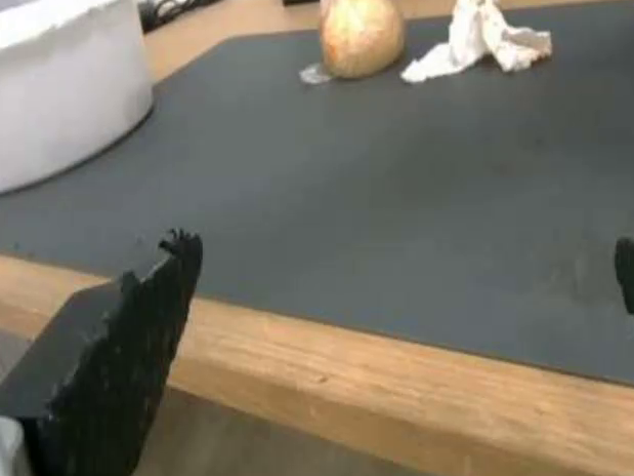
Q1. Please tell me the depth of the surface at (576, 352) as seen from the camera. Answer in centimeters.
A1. 19.6cm

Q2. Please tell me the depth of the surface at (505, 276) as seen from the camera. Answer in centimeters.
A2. 23.8cm

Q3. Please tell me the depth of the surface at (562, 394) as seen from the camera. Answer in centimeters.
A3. 18.5cm

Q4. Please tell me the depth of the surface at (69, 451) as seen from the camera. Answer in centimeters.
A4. 7.8cm

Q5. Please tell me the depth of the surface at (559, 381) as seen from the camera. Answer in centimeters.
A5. 19.0cm

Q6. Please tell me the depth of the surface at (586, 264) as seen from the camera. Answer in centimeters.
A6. 22.8cm

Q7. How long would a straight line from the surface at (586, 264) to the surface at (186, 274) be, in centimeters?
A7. 19.1cm

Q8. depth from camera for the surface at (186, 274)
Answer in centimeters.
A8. 12.2cm

